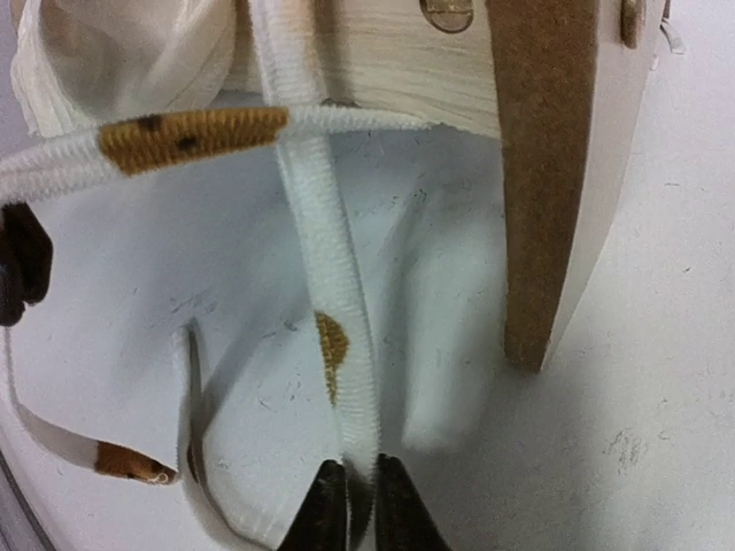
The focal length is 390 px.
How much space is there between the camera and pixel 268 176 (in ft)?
0.671

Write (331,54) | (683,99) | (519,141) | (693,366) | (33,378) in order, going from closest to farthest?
(519,141), (331,54), (693,366), (683,99), (33,378)

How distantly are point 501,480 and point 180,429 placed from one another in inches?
4.56

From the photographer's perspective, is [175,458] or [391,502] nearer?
[391,502]

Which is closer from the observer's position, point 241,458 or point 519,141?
point 519,141

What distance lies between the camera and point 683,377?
9.1 centimetres

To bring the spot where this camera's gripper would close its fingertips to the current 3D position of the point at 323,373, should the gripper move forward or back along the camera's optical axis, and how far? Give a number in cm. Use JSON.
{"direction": "forward", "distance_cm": 3.8}

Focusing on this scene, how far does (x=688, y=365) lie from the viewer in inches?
3.63

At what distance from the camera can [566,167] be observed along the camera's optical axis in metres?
0.047

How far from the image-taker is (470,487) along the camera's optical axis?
0.098 metres

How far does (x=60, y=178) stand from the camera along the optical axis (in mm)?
51

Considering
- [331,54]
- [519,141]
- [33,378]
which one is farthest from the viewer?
[33,378]

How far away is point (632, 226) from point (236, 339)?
6.33 inches

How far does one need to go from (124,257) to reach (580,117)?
0.241 meters

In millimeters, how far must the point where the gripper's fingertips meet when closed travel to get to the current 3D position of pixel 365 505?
9

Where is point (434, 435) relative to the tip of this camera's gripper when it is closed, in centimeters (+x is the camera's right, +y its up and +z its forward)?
(2.2, 0.4, 1.5)

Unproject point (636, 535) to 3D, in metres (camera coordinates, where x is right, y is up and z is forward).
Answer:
(0.076, -0.071, 0.073)

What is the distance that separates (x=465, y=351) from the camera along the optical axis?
12.1 cm

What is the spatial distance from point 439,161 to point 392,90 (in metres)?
0.106

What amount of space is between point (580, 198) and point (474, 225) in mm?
99

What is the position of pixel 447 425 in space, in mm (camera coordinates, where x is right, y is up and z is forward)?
(26, -44, 110)

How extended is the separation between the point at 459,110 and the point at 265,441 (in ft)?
0.377

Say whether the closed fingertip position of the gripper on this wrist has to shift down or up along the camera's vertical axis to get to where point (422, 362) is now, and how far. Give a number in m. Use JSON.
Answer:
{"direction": "up", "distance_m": 0.024}

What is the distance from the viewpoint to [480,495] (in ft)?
0.313

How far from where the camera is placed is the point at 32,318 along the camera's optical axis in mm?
218

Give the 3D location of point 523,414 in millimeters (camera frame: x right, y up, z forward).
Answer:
(48, -40, 104)

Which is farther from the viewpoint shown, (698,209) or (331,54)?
(698,209)
